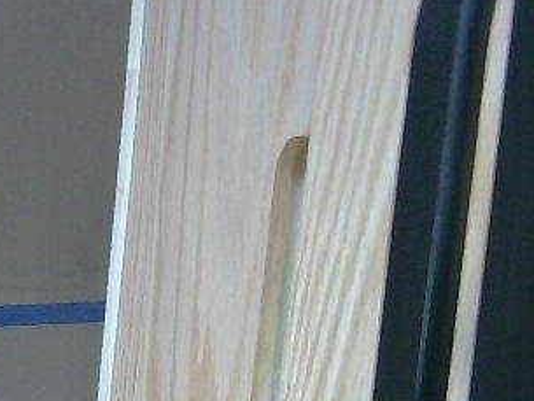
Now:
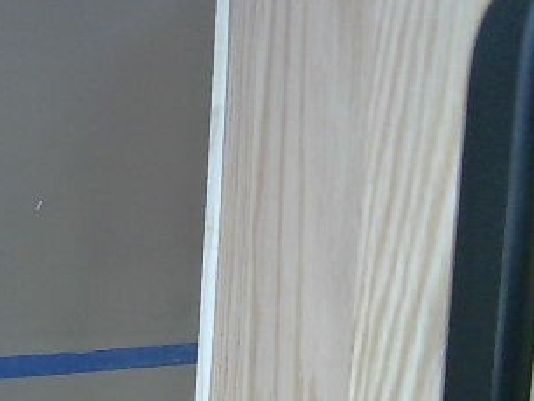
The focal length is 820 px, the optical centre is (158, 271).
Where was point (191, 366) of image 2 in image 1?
[98, 324]
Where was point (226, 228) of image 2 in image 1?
[135, 188]
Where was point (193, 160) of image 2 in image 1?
[106, 121]
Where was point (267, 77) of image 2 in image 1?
[177, 41]
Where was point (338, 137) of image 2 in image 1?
[239, 98]
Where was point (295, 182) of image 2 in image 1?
[199, 143]
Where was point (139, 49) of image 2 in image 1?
[55, 9]
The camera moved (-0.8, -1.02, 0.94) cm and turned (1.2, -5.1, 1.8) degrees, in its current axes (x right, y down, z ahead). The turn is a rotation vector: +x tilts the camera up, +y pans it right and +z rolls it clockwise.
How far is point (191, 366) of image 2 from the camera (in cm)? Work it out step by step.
In image 1: (98, 324)
Lens distortion: small
Without the rotation = (98, 324) rotated by (-1.2, 5.1, -1.8) degrees = (173, 342)
Disparity in y = 342 - 366 = -24 px
Pixels from centre = 342 - 271 = 71 px
Depth = (focal length * move down - pixels from centre * move ahead) / disparity = (820 * (-1.02) - 71 * 0.94) / (-24) = (-836.4 - 66.74) / (-24) = -903.14 / (-24) = 37.6 cm
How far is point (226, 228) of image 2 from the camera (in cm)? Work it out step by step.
In image 1: (135, 188)
Lens distortion: small
Without the rotation = (135, 188) rotated by (-1.2, 5.1, -1.8) degrees = (206, 205)
Disparity in y = 205 - 228 = -23 px
Pixels from centre = 205 - 271 = -66 px
Depth = (focal length * move down - pixels from centre * move ahead) / disparity = (820 * (-1.02) - (-66) * 0.94) / (-23) = (-836.4 - (-62.04)) / (-23) = -774.36 / (-23) = 33.7 cm
